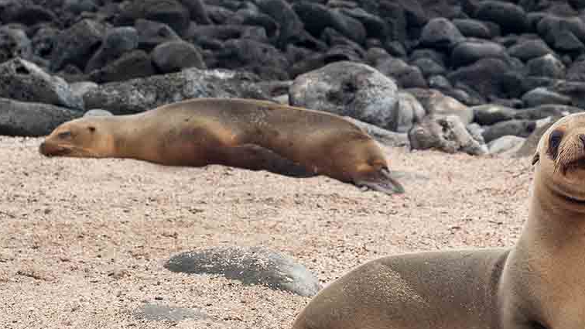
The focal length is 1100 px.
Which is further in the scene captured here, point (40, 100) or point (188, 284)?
point (40, 100)

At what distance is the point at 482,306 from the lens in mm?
4114

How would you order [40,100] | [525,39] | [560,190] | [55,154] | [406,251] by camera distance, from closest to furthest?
[560,190] < [406,251] < [55,154] < [40,100] < [525,39]

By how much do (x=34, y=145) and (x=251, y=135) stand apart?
7.26 feet

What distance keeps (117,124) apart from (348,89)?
11.7ft

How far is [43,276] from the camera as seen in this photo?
5381mm

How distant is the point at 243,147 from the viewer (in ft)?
28.7

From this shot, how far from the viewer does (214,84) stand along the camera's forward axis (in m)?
12.1

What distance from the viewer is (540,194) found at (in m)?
4.00

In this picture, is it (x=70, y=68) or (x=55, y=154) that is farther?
(x=70, y=68)

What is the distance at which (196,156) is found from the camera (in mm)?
8871

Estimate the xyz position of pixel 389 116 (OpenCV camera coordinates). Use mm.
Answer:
(1075, -531, 12197)

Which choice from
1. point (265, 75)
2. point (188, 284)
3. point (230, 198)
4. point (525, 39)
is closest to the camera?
point (188, 284)

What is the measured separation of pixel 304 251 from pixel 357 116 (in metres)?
6.17

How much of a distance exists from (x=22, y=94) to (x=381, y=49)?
31.2 ft

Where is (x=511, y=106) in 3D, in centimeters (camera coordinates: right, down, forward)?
(323, -85, 1614)

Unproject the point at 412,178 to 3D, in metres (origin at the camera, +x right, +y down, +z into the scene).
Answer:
(0.99, 0.11, 9.03)

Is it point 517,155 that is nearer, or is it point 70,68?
point 517,155

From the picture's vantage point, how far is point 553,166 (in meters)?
3.90

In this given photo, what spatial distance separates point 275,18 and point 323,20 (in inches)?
36.8

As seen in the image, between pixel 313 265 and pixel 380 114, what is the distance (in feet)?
21.3

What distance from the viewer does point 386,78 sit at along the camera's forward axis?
12605mm

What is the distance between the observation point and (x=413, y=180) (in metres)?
8.94
